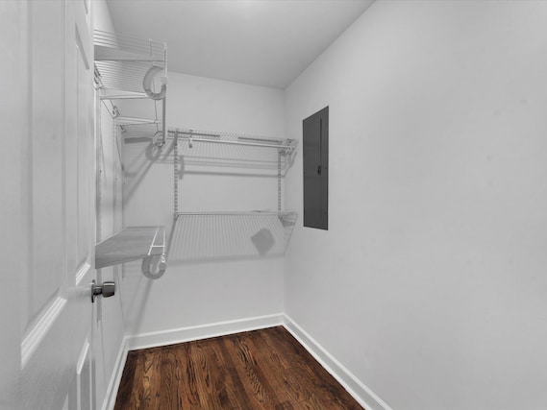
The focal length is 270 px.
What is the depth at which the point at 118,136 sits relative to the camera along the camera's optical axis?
6.23 feet

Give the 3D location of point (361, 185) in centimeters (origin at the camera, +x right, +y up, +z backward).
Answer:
(53, 12, -163)

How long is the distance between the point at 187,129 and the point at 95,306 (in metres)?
1.57

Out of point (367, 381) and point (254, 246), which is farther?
point (254, 246)

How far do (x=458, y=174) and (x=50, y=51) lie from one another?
4.32ft

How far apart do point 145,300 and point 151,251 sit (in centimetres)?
139

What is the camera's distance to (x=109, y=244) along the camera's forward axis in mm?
1251

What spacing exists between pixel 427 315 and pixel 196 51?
2205mm

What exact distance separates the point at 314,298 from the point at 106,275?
57.1 inches

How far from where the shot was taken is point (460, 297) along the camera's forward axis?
1088 millimetres

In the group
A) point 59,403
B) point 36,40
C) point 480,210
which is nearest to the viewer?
point 36,40

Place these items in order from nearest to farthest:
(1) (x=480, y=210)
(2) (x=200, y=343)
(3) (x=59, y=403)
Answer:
1. (3) (x=59, y=403)
2. (1) (x=480, y=210)
3. (2) (x=200, y=343)

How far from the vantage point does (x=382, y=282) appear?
1.48 m

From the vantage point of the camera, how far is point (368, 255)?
157cm

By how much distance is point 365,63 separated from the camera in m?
1.59

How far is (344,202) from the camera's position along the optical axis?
70.2 inches

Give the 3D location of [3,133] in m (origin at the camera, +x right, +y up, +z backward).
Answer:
(-0.29, 0.08, -0.28)

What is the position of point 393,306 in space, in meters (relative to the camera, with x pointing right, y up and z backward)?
(0.62, -0.53, -1.40)

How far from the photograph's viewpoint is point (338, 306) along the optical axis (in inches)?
72.2

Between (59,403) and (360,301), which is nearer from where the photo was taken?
(59,403)

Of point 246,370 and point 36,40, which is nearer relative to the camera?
point 36,40

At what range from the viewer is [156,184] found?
2.20 metres

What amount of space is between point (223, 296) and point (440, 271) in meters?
1.79
